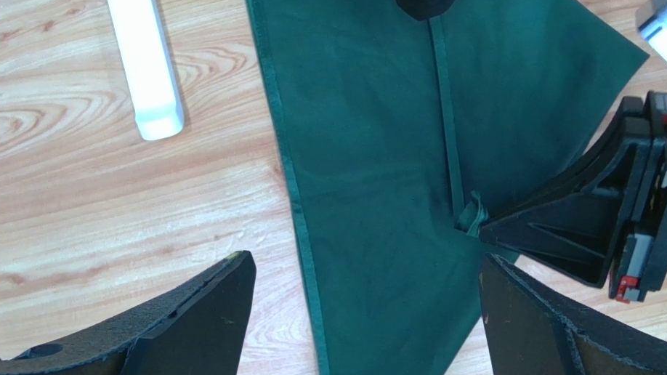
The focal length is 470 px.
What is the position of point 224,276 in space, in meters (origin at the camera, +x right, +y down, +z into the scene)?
(-0.027, 0.023, 0.121)

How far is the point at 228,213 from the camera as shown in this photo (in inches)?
14.36

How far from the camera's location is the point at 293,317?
35.8 cm

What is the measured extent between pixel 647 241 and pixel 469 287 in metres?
0.151

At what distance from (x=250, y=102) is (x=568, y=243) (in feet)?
0.812

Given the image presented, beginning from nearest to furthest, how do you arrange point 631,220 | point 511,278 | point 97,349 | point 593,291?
point 97,349 → point 511,278 → point 631,220 → point 593,291

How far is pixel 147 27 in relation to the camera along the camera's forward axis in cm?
35.5

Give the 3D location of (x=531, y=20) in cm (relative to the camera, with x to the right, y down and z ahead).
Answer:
(16.1, -13.5, 37.5)

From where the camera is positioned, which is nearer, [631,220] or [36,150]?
[631,220]

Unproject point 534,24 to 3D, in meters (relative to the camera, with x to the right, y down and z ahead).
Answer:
(0.163, -0.132, 0.375)

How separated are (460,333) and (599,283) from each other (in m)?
0.123

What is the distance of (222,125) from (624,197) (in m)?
0.277

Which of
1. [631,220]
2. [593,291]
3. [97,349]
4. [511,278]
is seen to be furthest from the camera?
[593,291]

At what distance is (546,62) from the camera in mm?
373

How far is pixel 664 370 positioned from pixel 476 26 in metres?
0.359

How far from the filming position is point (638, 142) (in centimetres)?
21.5

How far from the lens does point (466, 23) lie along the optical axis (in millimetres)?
375

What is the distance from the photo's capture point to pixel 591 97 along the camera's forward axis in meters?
0.370

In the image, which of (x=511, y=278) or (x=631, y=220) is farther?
(x=631, y=220)

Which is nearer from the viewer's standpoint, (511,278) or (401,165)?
(511,278)

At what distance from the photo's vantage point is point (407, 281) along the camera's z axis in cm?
35.9

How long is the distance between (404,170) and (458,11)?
0.135m

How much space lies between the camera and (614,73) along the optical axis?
0.371 m
